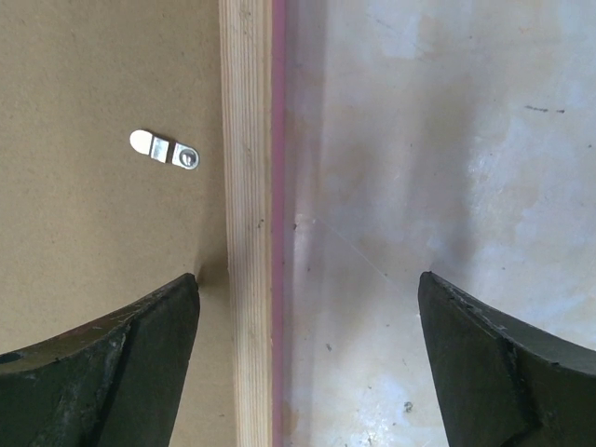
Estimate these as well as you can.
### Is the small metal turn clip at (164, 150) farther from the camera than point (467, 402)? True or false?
True

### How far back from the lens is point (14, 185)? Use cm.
16.6

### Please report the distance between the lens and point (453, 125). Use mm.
132

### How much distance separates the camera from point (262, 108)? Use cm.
13.9

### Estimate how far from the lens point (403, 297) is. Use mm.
154

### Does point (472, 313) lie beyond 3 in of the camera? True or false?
True

